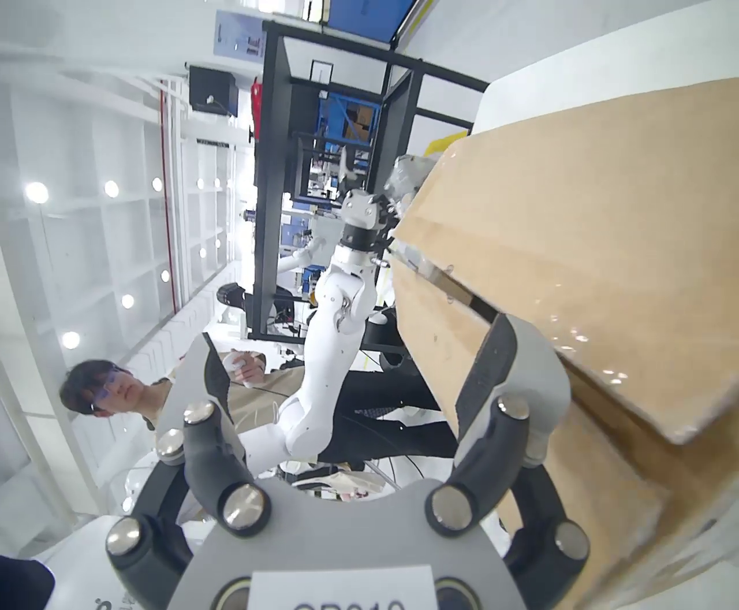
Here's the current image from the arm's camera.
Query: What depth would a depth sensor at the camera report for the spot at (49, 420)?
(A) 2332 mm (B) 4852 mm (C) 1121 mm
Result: A
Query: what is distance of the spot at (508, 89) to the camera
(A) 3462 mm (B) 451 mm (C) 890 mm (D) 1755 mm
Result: B
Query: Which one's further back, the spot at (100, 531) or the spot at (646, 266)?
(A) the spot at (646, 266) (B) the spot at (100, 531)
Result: B
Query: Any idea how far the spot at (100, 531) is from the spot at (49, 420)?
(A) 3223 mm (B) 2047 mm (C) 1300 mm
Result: A
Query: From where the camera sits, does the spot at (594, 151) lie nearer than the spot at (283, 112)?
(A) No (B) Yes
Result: B
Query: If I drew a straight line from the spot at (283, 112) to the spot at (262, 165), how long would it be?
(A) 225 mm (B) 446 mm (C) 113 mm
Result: A
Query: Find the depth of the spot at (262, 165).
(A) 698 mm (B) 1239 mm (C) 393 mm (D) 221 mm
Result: A
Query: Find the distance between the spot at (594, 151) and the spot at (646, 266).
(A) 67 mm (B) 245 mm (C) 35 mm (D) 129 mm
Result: A
